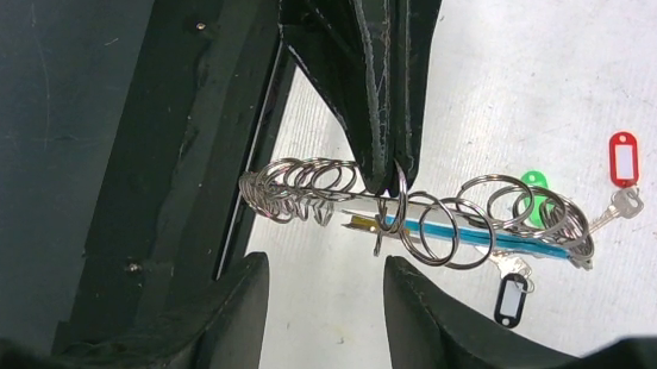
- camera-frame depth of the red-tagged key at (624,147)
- 40.4 cm.
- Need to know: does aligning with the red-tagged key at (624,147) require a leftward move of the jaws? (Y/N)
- N.
